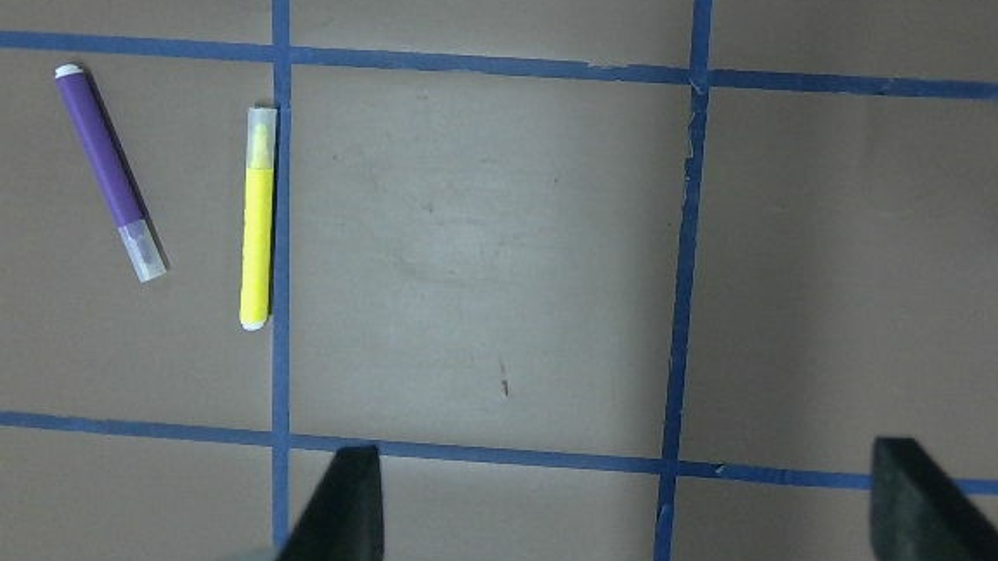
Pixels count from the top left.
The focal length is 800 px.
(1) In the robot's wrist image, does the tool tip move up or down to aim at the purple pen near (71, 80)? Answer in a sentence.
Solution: For pointing at the purple pen, the required shift in the wrist image is up.
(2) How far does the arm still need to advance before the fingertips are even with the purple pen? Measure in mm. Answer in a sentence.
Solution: In the gripper's forward direction, the gap from the tips to the purple pen measures 310 millimetres.
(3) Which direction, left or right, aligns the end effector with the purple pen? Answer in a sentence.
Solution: To reach the purple pen, the hand has to go left.
